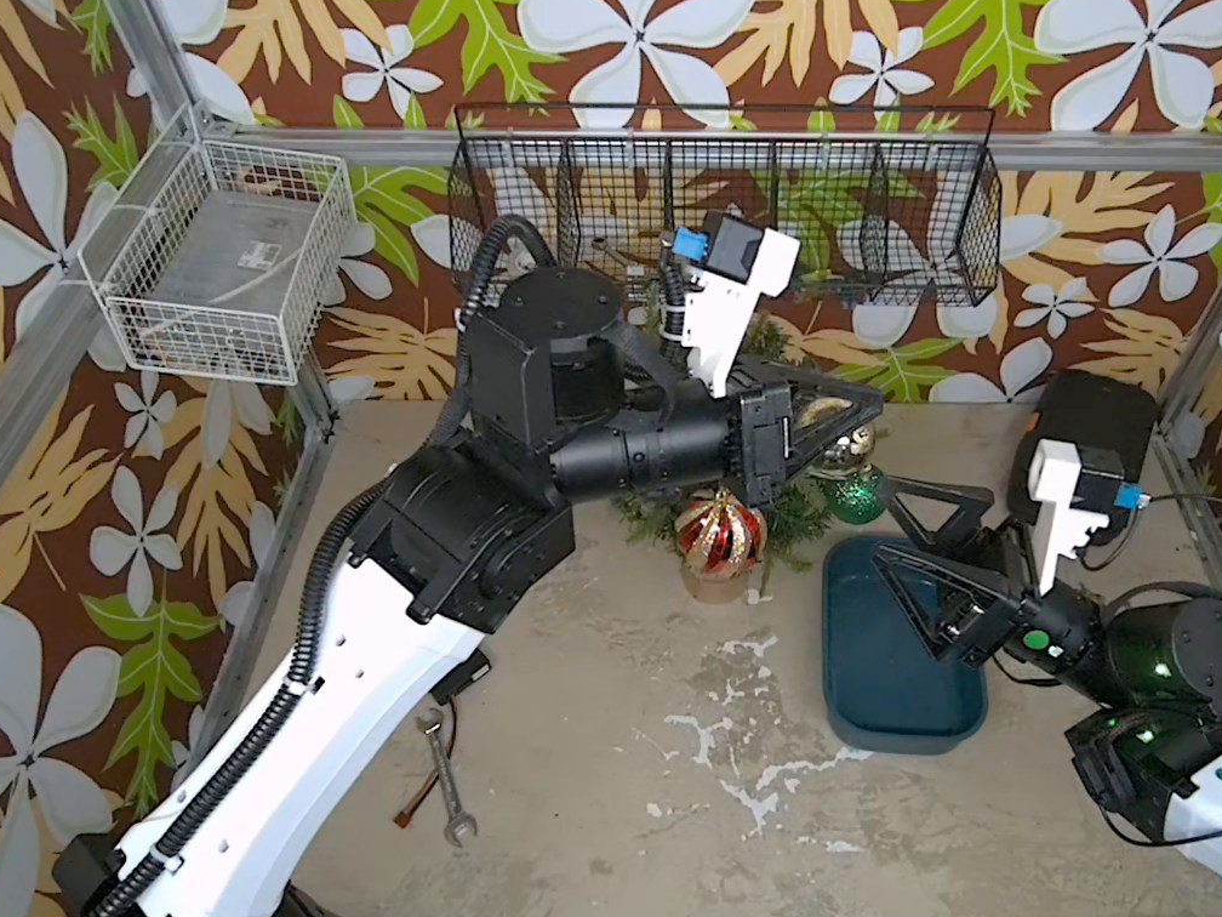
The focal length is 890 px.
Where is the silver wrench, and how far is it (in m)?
(429, 721), 0.936 m
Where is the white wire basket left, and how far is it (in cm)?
(226, 260), 87.4 cm
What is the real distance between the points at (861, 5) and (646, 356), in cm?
63.6
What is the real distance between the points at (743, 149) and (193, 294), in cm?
56.4
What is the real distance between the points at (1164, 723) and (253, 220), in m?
0.975
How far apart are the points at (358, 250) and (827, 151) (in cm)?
57.2
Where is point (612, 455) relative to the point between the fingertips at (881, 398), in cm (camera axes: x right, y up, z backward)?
-15.0, -3.6, 5.5
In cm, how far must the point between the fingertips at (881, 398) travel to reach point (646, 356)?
17.1
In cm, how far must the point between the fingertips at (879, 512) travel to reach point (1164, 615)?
17.5
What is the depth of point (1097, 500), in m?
0.525
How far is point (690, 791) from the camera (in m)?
0.900
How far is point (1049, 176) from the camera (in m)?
1.001
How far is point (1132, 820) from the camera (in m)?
0.579
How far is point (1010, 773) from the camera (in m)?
0.916
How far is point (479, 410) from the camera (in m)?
0.429
